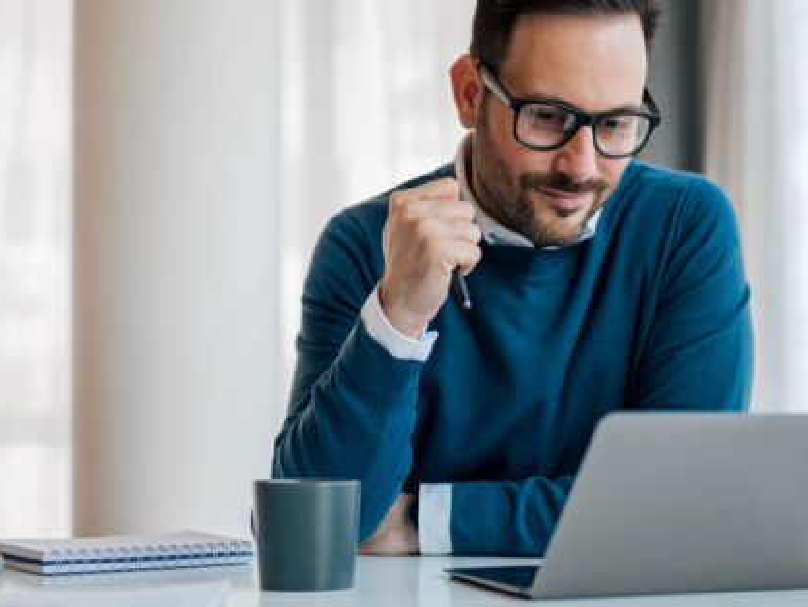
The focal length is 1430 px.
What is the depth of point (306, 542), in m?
1.108
